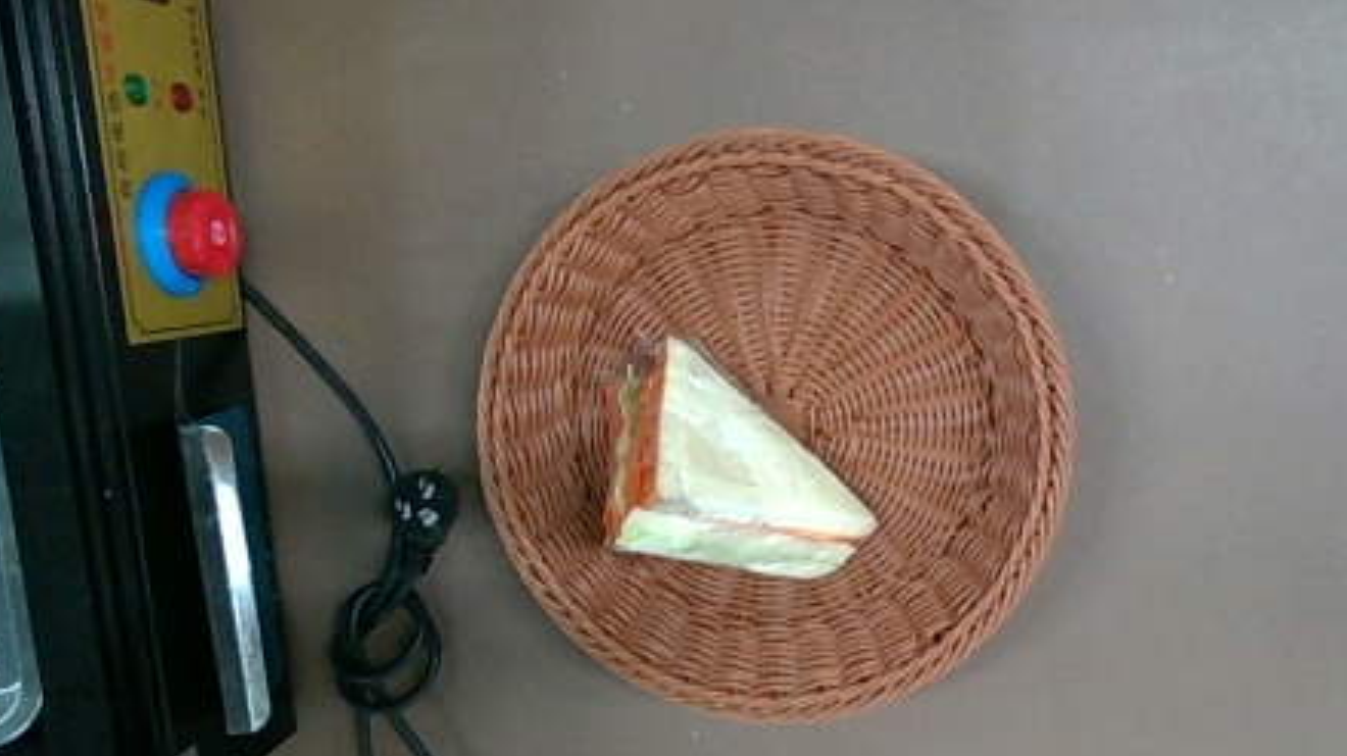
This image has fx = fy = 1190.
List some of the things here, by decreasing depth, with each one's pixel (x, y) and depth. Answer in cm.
1. wicker basket: [855, 292]; 60.2 cm
2. sandwich: [705, 472]; 53.2 cm

